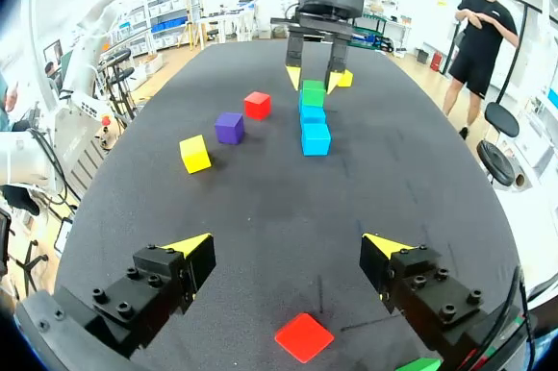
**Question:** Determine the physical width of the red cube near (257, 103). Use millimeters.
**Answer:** 40 millimeters, roughly.

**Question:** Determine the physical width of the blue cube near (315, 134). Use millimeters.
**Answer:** 33 millimeters, roughly.

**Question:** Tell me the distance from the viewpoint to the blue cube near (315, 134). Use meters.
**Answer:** 0.242 meters, roughly.

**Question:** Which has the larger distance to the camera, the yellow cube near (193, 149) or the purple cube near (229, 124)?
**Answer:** That would be the purple cube.

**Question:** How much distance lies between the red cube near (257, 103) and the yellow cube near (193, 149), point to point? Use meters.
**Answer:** Somewhere around 0.118 meters.

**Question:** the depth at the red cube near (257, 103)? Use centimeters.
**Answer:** 28.2 centimeters.

